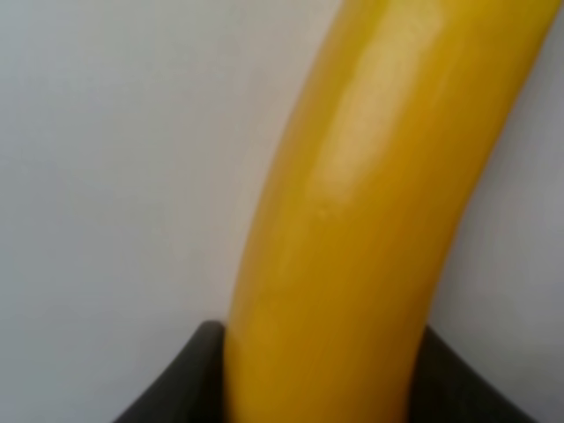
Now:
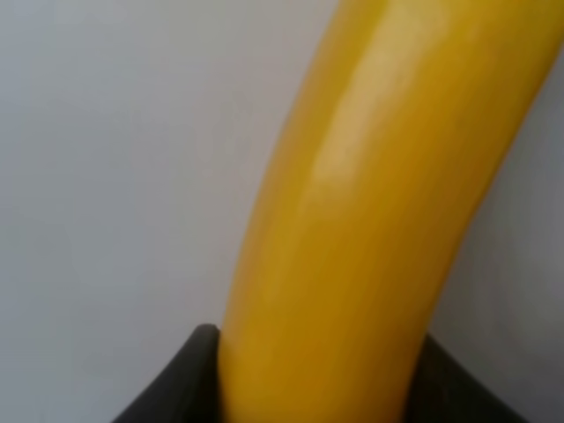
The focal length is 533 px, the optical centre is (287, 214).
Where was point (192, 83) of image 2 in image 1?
[104, 188]
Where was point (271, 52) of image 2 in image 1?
[208, 166]
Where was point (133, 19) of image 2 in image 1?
[38, 104]
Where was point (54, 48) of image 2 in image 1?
out of view
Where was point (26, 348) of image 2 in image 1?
out of view
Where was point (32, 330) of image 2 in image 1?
out of view
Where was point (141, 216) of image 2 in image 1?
[12, 341]
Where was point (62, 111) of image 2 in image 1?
out of view
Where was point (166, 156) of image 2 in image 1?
[57, 271]
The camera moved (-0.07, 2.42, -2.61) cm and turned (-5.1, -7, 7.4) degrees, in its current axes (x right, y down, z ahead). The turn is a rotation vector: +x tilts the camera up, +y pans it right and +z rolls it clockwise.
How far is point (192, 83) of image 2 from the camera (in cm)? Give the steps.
In image 1: (104, 188)
Lens distortion: small
With the camera's turn undone = (104, 188) rotated by (5.1, 7, -7.4) degrees = (168, 161)
Disparity in y = 161 - 83 = 78 px
Pixels from centre = 161 - 214 = -53 px
Depth = (focal length · move down - pixels from centre · move ahead) / disparity = (533 · 2.42 - (-53) · (-2.61)) / 78 = (1289.86 - 138.33) / 78 = 1151.53 / 78 = 14.8 cm
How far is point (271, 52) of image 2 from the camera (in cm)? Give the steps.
In image 1: (208, 166)
Lens distortion: small
With the camera's turn undone = (208, 166) rotated by (5.1, 7, -7.4) degrees = (264, 125)
Disparity in y = 125 - 52 = 73 px
Pixels from centre = 125 - 214 = -89 px
Depth = (focal length · move down - pixels from centre · move ahead) / disparity = (533 · 2.42 - (-89) · (-2.61)) / 73 = (1289.86 - 232.29) / 73 = 1057.57 / 73 = 14.5 cm
